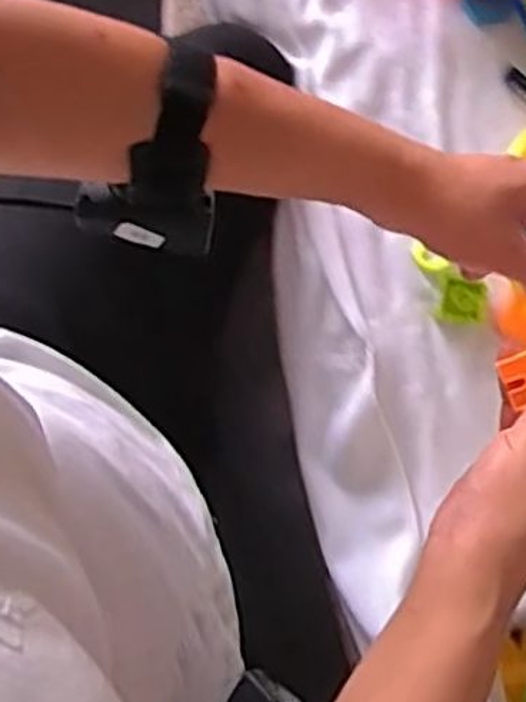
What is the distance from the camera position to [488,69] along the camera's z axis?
2.120ft

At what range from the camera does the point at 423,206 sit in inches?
16.55

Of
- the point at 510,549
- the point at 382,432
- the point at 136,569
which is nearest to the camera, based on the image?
the point at 510,549

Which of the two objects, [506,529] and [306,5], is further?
[306,5]

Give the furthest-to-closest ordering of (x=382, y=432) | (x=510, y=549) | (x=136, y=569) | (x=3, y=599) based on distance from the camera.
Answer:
1. (x=382, y=432)
2. (x=136, y=569)
3. (x=510, y=549)
4. (x=3, y=599)

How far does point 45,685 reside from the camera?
0.937 feet

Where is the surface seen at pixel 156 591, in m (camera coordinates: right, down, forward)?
(-0.052, 0.117, 0.444)

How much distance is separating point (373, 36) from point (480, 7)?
86 mm

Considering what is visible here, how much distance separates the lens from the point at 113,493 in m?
0.453

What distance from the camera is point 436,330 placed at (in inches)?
24.48

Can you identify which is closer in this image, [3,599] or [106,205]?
[3,599]

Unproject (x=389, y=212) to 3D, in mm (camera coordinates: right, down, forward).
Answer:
(63, -70, 428)

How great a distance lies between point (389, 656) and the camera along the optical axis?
1.295 feet

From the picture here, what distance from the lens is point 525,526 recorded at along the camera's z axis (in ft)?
1.239

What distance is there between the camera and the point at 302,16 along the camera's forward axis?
647 millimetres

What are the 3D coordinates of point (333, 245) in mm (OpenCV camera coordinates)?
(52, -78, 633)

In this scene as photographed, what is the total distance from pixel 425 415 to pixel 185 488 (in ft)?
0.614

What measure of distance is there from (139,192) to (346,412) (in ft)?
0.925

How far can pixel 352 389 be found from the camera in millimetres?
630

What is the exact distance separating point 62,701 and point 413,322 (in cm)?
39.5

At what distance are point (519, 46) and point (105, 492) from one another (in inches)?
17.45

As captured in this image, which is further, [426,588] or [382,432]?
[382,432]
